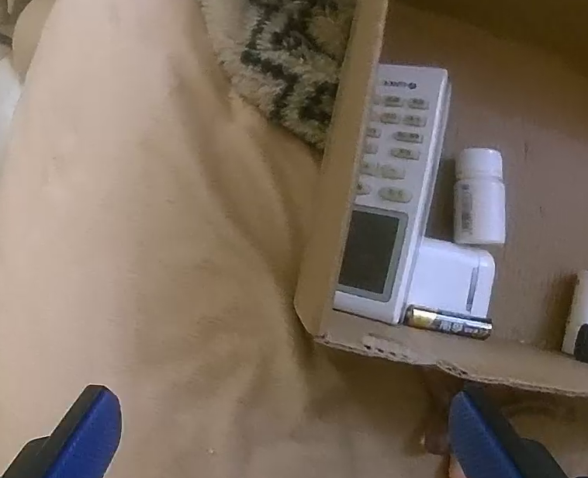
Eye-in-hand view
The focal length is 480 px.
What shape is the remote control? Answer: The remote control is a long, narrow rectangle.
depth of the beige bed near (x=151, y=274)
(Unit: centimetres) Leave out the unit. Answer: 22.4
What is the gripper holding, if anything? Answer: Nothing
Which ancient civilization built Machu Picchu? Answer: The Inca
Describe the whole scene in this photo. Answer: An open cardboard box sits on a tan fabric surface, holding a white remote control, a small white bottle, a battery and other white items. A fuzzy, dark-patterned cloth lies near the top, beside the box. Two blue gripper fingertips show at the bottom of the view.
Find the depth of the spot at (x=40, y=29). (Unit: centimetres) Leave out the unit. Answer: 69.1
Where along the depth axis is the spot at (x=171, y=410), counting from the camera, in centimetres? Leave out the unit. Answer: 20.4
